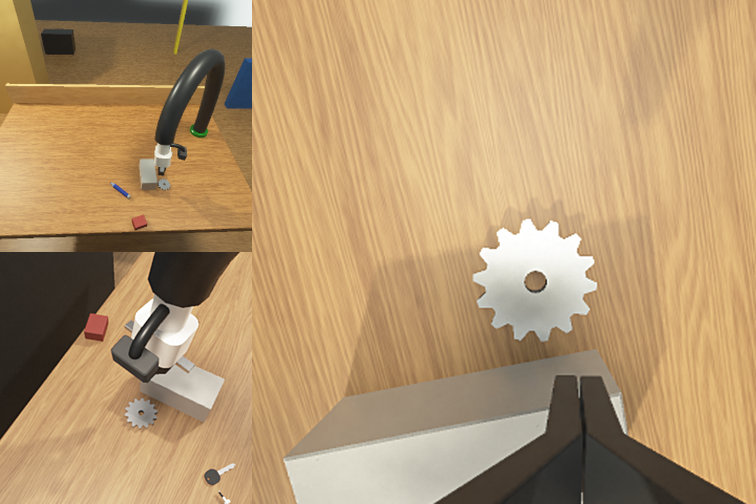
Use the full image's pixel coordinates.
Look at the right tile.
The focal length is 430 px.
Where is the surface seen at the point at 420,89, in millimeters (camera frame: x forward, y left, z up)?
(186, 34, 66)

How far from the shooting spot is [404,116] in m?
0.187

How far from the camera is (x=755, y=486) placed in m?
0.193

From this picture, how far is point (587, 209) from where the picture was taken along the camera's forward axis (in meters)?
0.186

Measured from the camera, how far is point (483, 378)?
182mm

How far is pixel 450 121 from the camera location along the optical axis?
7.33 inches

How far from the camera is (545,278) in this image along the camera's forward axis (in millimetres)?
189

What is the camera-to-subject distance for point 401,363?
0.640ft

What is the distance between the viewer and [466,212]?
18.9 cm

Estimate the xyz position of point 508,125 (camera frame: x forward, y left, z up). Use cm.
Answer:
(18.5, -0.3, 5.3)

